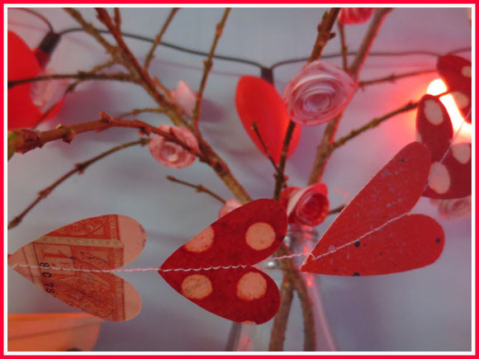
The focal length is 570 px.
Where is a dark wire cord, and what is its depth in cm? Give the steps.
Position in the image: (257, 63)
Opposite edges: (59, 34), (468, 50)
Size in the image = sqrt((468 - 59)^2 + (50 - 34)^2) = 409 px
Real size: about 26.1 cm
Depth = focal length * real size / size in the image = 570 * 26.1 / 409 = 36.4 cm
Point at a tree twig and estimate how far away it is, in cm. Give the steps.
Position in the image: (109, 121)
Opposite edges: (10, 131), (246, 192)
Size in the image = sqrt((246 - 10)^2 + (192 - 131)^2) = 244 px
Real size: about 9.2 cm
Depth = focal length * real size / size in the image = 570 * 9.2 / 244 = 21.5 cm
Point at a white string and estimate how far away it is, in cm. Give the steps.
Position in the image: (246, 265)
Opposite edges: (15, 265), (448, 153)
Size in the image = sqrt((448 - 15)^2 + (265 - 153)^2) = 447 px
Real size: about 17.8 cm
Depth = focal length * real size / size in the image = 570 * 17.8 / 447 = 22.7 cm
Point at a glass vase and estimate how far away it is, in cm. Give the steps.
Position in the image: (295, 322)
Opposite edges: (267, 350), (315, 229)
Size in the image = sqrt((315 - 267)^2 + (350 - 229)^2) = 130 px
Real size: about 6.2 cm
Depth = focal length * real size / size in the image = 570 * 6.2 / 130 = 27.2 cm
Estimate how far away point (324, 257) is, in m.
0.231
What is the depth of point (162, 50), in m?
0.364
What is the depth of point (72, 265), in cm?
22.8
